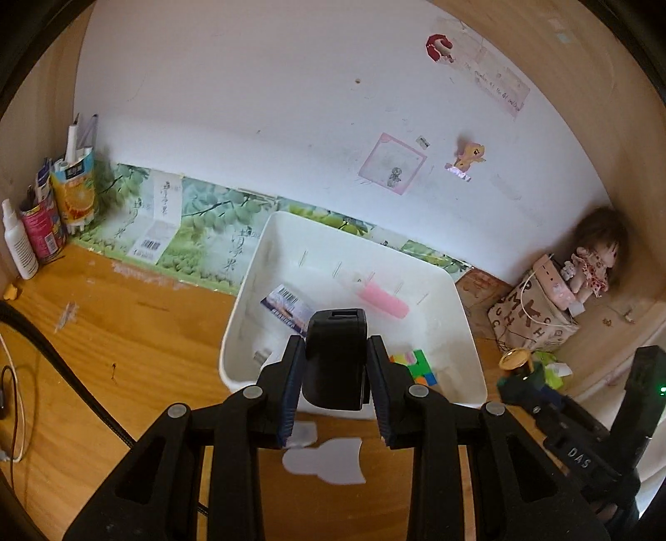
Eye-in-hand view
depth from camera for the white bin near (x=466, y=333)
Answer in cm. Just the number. 33.3
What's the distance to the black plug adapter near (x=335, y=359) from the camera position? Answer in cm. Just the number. 11.1
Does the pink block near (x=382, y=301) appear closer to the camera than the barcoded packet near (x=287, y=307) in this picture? no
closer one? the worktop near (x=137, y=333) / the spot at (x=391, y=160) worktop near (x=137, y=333)
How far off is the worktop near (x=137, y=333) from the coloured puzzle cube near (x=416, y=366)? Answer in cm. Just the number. 34.7
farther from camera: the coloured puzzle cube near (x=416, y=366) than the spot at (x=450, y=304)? no
